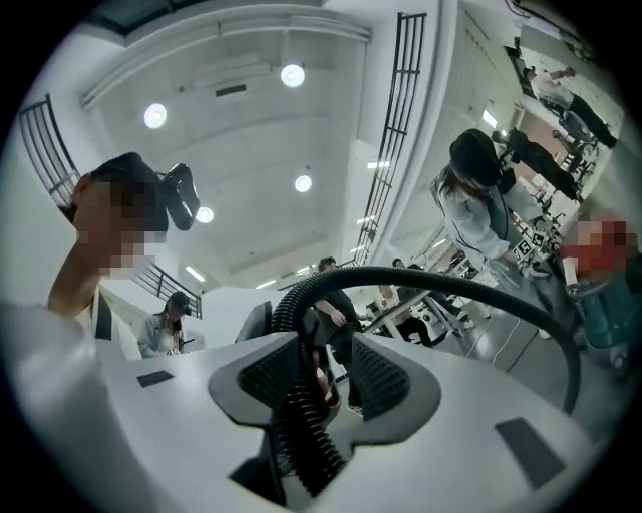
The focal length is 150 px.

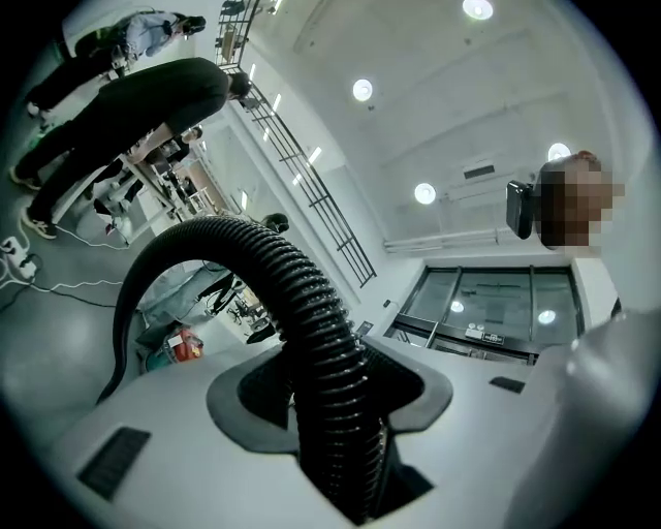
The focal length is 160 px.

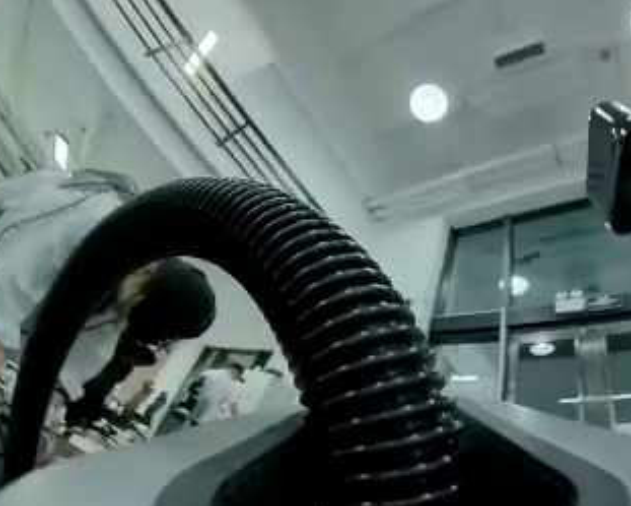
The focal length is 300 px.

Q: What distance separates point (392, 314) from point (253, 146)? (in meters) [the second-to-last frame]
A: 4.94m
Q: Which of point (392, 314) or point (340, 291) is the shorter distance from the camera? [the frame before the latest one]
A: point (392, 314)
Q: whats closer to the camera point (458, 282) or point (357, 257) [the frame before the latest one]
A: point (458, 282)
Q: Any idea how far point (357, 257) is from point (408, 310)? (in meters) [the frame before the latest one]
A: 1.98m
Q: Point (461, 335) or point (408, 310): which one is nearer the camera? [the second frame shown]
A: point (461, 335)
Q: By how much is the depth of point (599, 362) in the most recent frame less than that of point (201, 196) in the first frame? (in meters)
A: 1.98m
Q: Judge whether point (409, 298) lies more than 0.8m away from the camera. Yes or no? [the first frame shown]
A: yes
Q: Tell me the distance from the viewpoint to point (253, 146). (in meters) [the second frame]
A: 2.83m
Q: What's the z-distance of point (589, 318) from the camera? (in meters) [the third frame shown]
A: 2.24m
